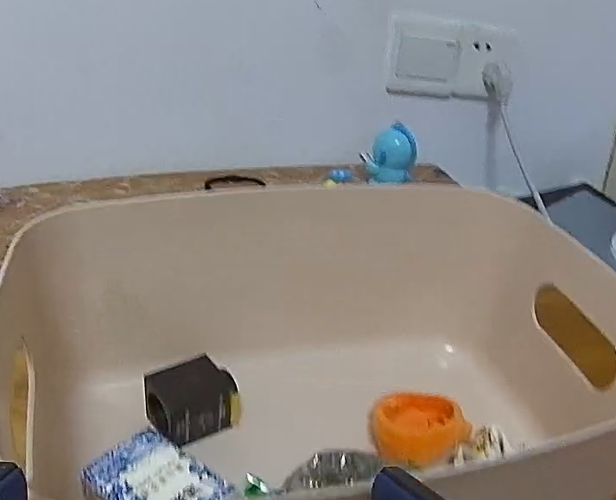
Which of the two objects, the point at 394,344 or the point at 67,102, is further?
the point at 67,102

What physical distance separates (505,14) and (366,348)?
51.4 centimetres

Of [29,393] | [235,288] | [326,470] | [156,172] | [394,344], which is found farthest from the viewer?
[156,172]

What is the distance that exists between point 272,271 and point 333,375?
8.0cm

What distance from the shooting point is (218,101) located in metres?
0.669

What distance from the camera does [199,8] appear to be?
24.11 inches

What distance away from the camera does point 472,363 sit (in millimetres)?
431

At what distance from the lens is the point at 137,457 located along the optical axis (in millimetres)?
300

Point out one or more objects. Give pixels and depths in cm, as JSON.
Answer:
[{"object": "dark box", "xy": [192, 400], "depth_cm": 33.4}, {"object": "blue toy", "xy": [392, 155], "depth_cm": 67.3}, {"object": "blue-and-white packet", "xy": [153, 482], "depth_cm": 28.7}]

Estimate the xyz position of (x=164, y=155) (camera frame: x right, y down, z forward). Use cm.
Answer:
(-15.1, -10.3, 67.6)

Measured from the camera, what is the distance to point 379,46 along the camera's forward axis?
0.702 m

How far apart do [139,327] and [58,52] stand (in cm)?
35.2

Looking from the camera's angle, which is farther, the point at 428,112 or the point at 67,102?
the point at 428,112

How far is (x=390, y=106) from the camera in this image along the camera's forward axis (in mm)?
745

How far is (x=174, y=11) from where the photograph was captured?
1.982ft

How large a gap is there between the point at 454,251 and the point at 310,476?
0.577 ft

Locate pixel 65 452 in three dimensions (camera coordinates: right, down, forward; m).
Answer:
(-0.129, 0.109, 0.318)

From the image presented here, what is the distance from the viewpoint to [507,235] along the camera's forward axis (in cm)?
40.1
